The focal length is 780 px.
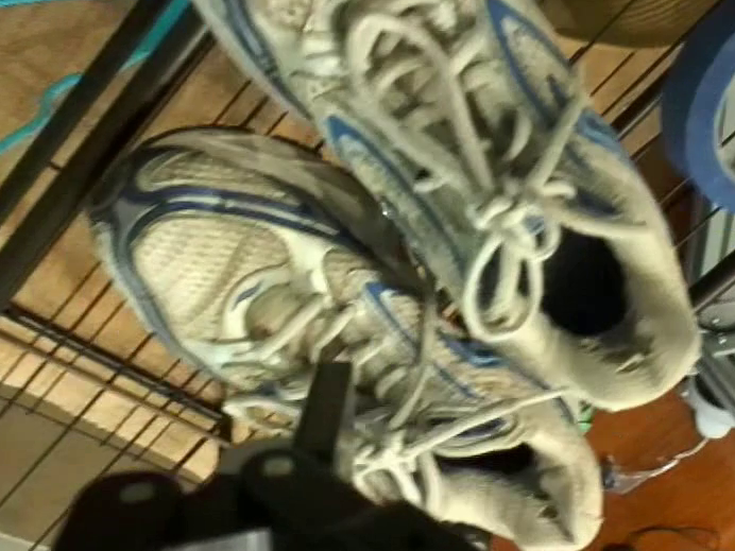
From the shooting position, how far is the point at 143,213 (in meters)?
0.287

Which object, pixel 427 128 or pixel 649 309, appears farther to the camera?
pixel 649 309

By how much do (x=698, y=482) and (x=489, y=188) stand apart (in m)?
0.931

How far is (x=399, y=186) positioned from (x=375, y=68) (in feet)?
0.130

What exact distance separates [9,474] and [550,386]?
1.887 metres

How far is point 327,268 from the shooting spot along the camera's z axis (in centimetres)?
30.6

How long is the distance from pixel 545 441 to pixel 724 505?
86.1 centimetres

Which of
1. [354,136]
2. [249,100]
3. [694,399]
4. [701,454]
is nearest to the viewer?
[354,136]

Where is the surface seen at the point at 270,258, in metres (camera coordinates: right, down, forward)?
(-0.037, -0.006, 0.303)

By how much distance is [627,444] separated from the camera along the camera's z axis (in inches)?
37.46

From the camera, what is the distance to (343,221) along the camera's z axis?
0.317 m

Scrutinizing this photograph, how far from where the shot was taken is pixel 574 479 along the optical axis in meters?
0.353

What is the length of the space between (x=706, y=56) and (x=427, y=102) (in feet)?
0.481

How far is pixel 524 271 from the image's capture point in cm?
26.0

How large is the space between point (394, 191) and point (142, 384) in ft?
1.780

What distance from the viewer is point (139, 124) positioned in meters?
0.324

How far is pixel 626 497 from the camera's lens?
101.1cm

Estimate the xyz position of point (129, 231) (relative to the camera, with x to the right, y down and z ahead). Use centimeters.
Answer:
(-8.6, -1.6, 29.0)

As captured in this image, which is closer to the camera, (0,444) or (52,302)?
(52,302)

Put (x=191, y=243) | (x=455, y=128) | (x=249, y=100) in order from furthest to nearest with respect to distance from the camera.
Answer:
(x=249, y=100), (x=191, y=243), (x=455, y=128)

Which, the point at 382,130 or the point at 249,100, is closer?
the point at 382,130

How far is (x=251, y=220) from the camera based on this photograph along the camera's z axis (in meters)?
0.297

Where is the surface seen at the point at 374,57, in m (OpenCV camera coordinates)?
(0.003, -0.071, 0.257)
